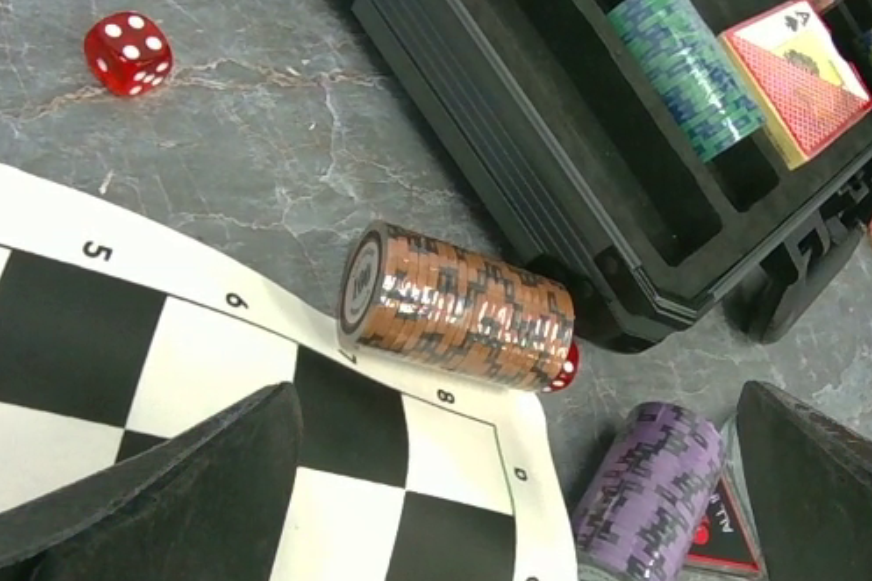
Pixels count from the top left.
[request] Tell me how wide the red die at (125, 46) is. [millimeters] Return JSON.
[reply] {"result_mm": 23}
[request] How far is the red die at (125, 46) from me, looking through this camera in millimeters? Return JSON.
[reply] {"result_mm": 214}
